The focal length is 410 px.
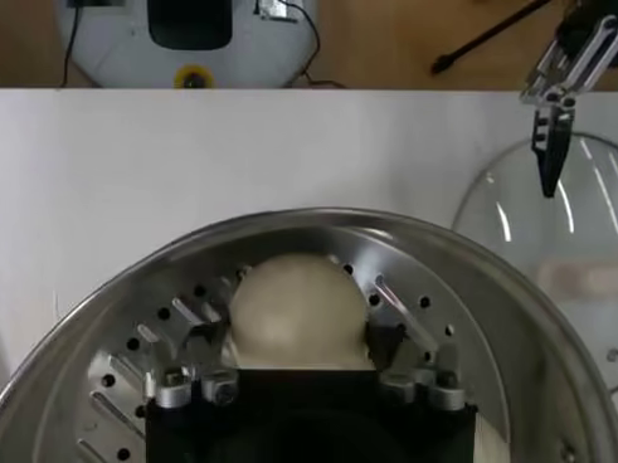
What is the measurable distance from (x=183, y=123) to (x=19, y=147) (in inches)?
5.36

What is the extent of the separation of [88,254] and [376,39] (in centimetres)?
111.3

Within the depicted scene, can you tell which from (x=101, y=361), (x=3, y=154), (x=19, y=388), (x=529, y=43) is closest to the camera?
(x=19, y=388)

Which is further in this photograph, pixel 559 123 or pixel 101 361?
pixel 559 123

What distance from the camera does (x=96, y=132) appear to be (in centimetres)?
33.9

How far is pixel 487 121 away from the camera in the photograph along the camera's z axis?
435 millimetres

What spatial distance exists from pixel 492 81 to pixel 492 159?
3.256 ft

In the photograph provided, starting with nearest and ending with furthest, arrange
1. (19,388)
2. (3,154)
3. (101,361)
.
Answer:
(19,388), (101,361), (3,154)

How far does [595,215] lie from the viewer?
0.462 meters

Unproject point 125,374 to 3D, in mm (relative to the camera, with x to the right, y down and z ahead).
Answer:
(-99, 77, 213)

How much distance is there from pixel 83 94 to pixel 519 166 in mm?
423

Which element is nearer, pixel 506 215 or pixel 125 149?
pixel 125 149

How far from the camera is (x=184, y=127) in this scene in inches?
14.11

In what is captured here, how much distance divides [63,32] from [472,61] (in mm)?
1102

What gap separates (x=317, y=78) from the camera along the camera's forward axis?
3.742ft

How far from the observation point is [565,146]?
285 mm

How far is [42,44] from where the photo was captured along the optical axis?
3.159ft

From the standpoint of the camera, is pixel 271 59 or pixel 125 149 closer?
pixel 125 149

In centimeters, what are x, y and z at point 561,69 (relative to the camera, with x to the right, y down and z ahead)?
(16.1, -10.3, 27.5)

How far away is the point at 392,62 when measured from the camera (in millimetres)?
1221

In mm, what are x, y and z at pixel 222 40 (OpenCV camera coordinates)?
(-182, -396, 845)

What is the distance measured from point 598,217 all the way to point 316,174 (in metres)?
0.313

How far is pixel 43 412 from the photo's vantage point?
180 mm
